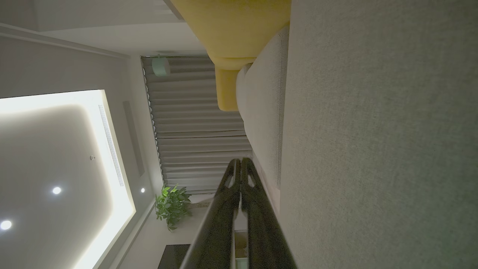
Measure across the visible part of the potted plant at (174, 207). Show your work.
Real size ~ 58.9 cm
Edges: (156, 210), (188, 206)
Apparent size = sqrt((188 - 156)**2 + (210 - 206)**2) = 32 px
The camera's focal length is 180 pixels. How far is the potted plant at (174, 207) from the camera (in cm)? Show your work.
Distance = focal length * real size / apparent size = 180 * 58.9 / 32 = 331.3 cm
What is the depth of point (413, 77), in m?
0.111
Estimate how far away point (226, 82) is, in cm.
271.9
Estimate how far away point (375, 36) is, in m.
0.137
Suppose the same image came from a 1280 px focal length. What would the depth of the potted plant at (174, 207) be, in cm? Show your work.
Distance = focal length * real size / apparent size = 1280 * 58.9 / 32 = 2356.0 cm
